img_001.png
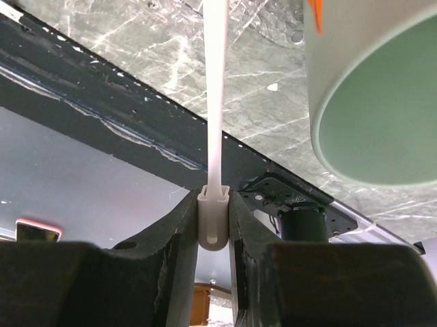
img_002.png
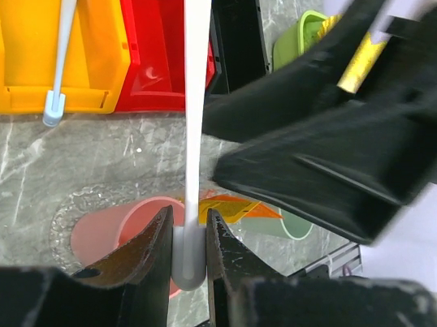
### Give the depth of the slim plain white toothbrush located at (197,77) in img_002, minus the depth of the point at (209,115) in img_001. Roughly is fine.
3 centimetres

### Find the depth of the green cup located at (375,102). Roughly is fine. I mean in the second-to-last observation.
16 centimetres

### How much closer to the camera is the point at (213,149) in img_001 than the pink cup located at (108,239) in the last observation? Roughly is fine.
12 centimetres

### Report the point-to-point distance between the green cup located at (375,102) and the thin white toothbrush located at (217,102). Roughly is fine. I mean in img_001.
10 centimetres

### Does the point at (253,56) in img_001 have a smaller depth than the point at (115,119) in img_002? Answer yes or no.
Yes

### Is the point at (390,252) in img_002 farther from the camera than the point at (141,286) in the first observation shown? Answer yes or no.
Yes

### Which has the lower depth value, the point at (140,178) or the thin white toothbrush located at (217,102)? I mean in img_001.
The thin white toothbrush located at (217,102)

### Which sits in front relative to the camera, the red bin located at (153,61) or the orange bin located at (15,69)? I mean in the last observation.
The orange bin

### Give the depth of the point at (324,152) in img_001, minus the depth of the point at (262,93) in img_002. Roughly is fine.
-7 centimetres

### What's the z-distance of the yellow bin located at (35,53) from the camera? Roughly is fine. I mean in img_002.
32 centimetres

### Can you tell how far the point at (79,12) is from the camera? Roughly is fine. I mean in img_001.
20 centimetres

